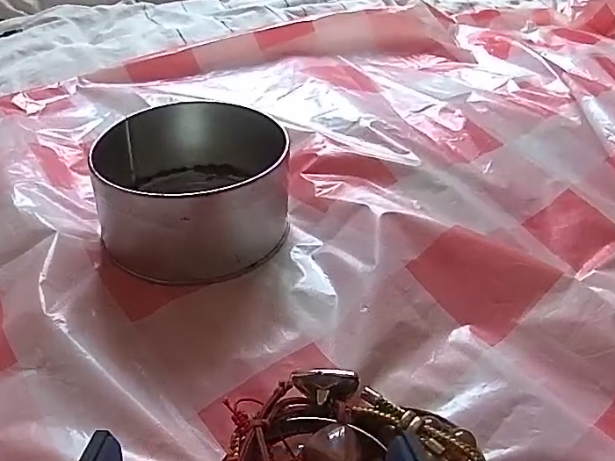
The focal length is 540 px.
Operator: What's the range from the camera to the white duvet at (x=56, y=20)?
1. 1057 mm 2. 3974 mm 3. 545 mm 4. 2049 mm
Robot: 3
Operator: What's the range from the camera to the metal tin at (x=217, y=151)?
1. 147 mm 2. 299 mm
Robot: 2
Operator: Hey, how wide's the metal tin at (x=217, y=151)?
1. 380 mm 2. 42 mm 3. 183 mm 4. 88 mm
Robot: 4
